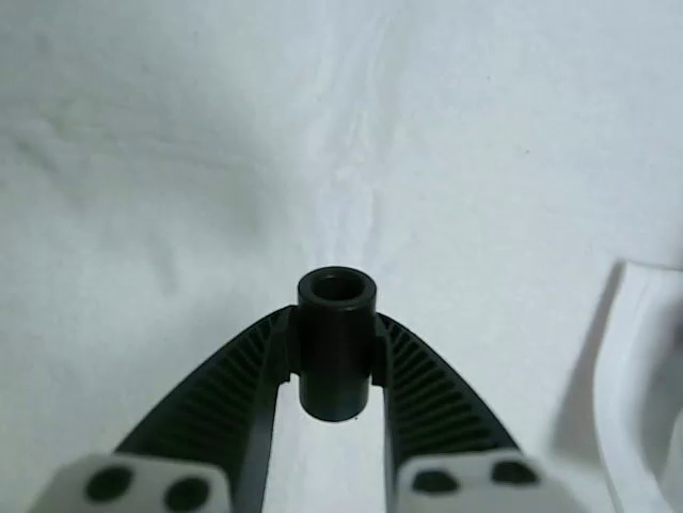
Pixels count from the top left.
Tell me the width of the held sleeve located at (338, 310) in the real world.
2.1 cm
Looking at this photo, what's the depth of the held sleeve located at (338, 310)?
11.8 cm
